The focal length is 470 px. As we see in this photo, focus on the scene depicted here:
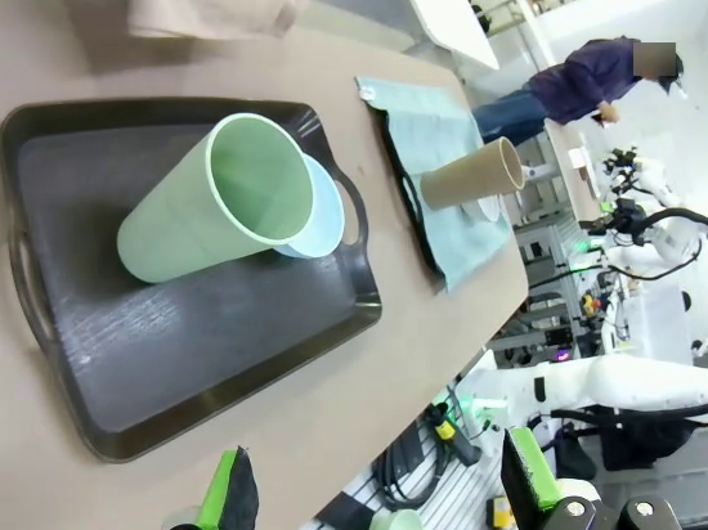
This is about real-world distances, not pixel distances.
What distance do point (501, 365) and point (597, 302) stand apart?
1011mm

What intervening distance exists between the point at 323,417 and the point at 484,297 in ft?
1.678

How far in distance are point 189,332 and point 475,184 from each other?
1.650 feet

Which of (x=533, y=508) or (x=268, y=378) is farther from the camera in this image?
(x=268, y=378)

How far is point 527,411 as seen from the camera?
3.171ft

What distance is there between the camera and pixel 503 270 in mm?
1017

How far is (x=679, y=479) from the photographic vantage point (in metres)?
2.651

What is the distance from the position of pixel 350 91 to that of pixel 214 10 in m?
0.335

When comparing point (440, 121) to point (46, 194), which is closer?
point (46, 194)

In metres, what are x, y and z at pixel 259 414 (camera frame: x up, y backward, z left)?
(-0.144, -0.429, 0.091)

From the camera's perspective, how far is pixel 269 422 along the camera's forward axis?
0.436 m

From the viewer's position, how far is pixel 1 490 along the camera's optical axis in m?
0.229

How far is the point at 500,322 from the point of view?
93.1 cm

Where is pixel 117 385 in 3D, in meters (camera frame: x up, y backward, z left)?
(-0.093, -0.324, 0.184)

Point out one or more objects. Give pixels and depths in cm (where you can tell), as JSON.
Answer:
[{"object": "bare dark tray", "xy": [192, 345], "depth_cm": 38.8}, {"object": "pale green tumbler", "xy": [210, 201], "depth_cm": 25.0}, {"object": "light blue bowl", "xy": [326, 215]}]

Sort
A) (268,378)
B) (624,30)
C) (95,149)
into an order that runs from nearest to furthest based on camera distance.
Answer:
1. (95,149)
2. (268,378)
3. (624,30)

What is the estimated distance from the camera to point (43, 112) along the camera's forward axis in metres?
0.299

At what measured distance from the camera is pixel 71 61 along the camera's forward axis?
348 mm
